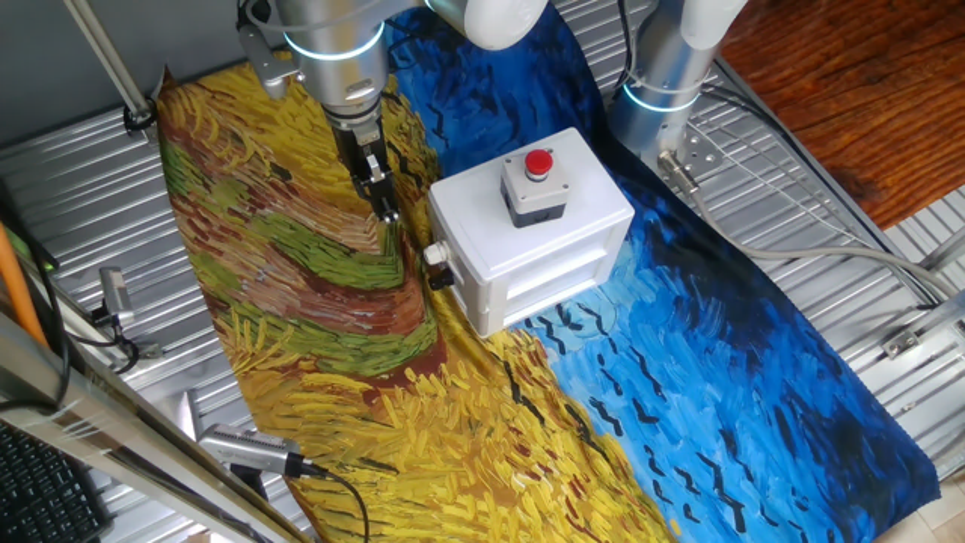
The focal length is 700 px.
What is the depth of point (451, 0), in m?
0.63
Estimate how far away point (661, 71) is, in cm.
101.4
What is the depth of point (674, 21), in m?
0.94
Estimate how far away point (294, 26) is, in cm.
64.9
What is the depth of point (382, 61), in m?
0.73
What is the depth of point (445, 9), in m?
0.64
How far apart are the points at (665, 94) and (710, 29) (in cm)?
13.1
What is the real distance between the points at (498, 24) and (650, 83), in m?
0.48
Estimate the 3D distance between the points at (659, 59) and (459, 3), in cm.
47.3
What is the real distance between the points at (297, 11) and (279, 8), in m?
0.03
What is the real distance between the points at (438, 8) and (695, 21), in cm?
42.2
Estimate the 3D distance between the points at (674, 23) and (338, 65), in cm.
49.2
